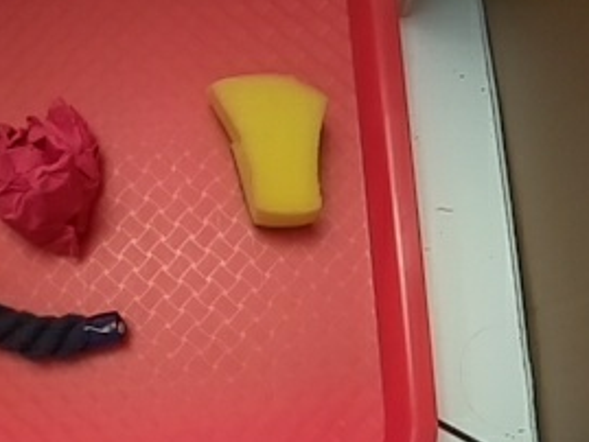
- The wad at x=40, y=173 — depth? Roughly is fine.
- Approximately 28 cm.
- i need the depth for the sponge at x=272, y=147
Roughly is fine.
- Approximately 30 cm.
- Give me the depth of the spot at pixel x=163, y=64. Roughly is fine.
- Approximately 33 cm.
